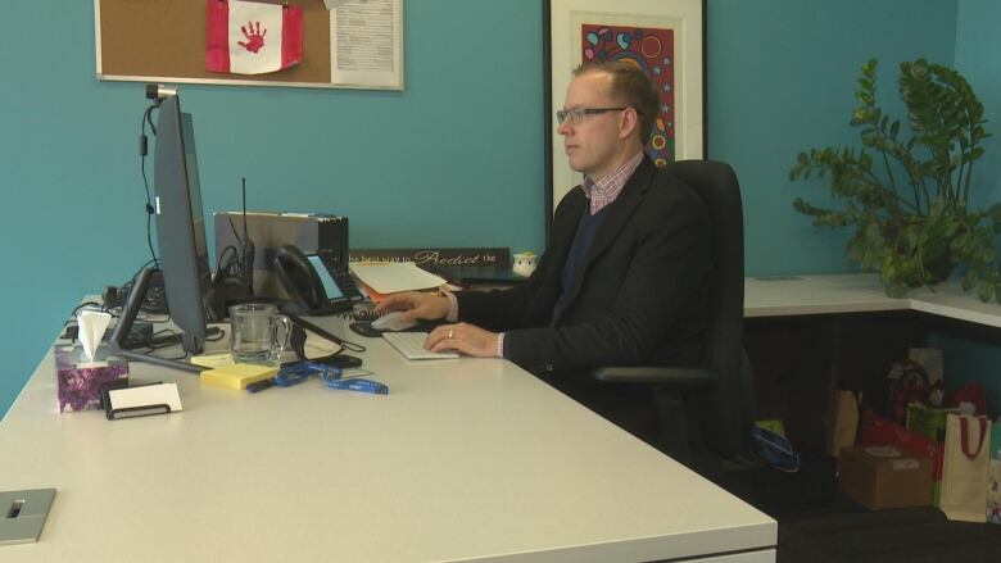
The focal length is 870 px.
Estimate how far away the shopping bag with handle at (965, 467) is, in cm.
277.5
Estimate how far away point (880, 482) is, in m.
2.875
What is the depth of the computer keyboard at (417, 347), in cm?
178.9
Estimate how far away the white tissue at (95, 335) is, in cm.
140.7
